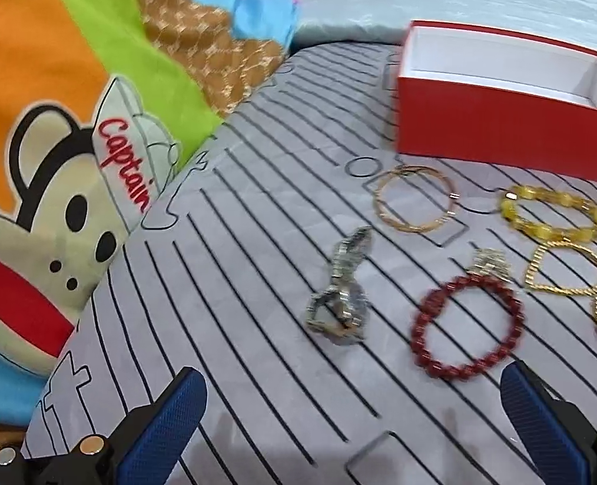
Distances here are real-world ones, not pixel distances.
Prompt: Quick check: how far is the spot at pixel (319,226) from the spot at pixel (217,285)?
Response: 7.5cm

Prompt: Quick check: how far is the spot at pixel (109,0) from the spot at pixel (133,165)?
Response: 18.2cm

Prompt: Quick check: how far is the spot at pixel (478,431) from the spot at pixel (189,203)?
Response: 24.2cm

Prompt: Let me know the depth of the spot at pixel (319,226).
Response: I'd estimate 23.4cm.

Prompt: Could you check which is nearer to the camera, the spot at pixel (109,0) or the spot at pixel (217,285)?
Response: It's the spot at pixel (217,285).

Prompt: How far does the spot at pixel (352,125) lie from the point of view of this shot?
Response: The camera is 30.5cm from the spot at pixel (352,125).

